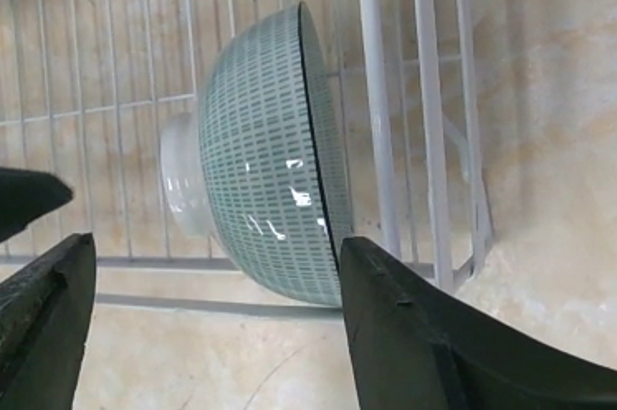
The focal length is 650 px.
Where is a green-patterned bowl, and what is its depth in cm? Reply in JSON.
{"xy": [270, 139], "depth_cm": 20.7}
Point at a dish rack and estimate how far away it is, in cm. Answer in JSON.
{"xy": [63, 85], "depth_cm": 43.9}
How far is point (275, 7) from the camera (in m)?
0.348
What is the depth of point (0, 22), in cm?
46.9
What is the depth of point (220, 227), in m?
0.225
